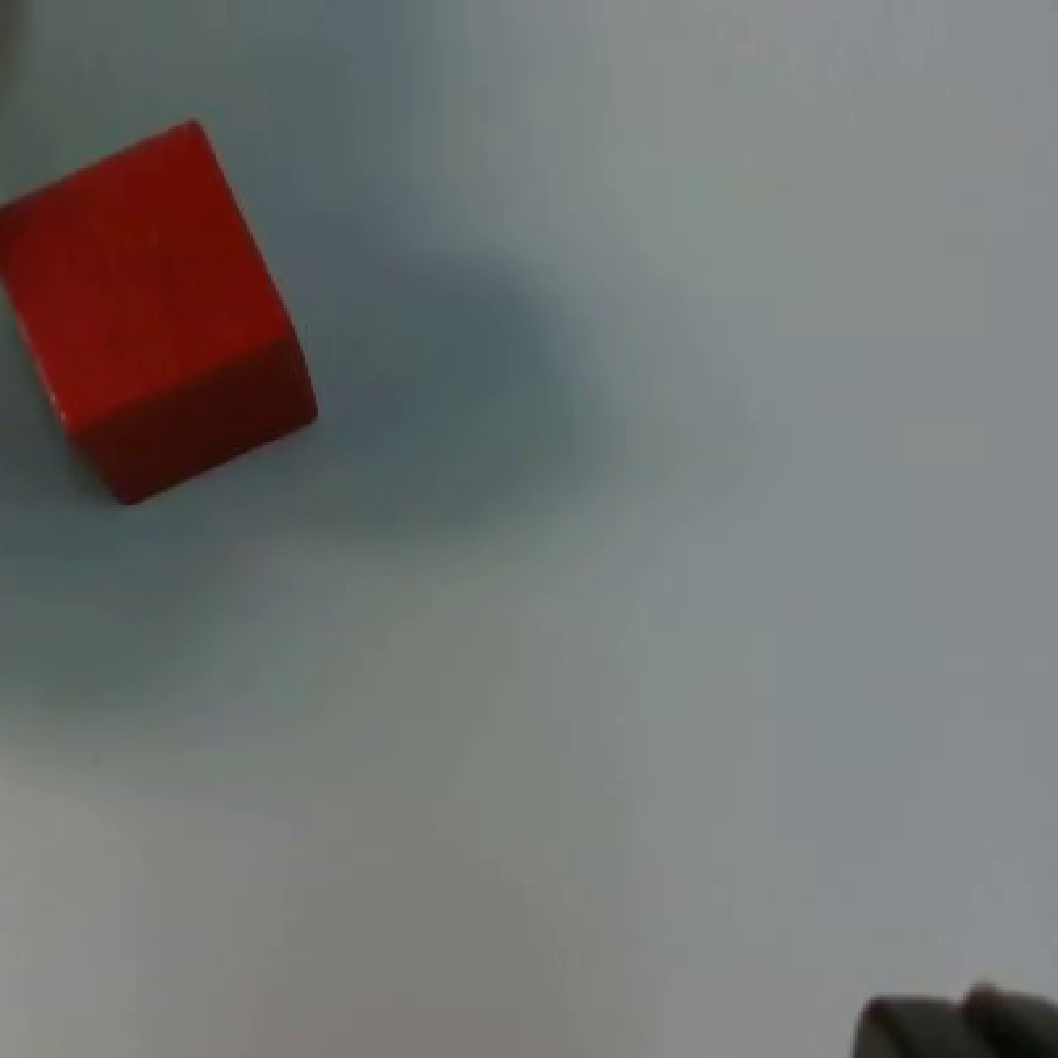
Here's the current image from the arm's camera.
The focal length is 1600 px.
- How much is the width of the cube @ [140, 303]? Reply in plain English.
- Width-wise, the cube @ [140, 303] comes in at 4.8cm.
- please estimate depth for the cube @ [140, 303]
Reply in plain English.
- Along the camera's viewing axis, the cube @ [140, 303] is 30.7cm out.
